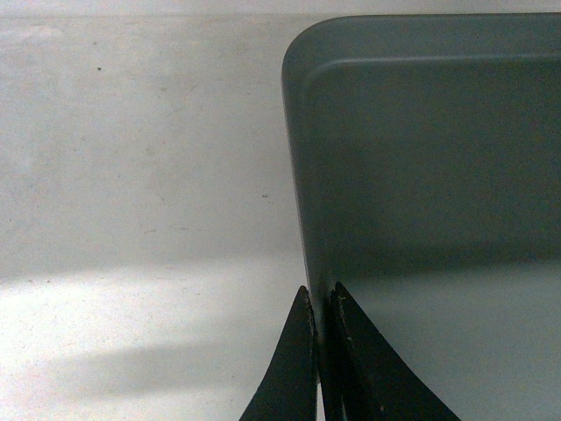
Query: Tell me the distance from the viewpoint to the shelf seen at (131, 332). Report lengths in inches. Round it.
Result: 6 in
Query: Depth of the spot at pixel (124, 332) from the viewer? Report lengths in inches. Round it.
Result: 6 in
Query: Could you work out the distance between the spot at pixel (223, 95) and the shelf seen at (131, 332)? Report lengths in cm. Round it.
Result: 16 cm
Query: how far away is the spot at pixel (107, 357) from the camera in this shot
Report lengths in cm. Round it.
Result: 16 cm
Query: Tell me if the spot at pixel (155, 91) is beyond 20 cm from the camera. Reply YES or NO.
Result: YES
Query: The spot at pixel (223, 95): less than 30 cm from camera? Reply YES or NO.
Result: YES
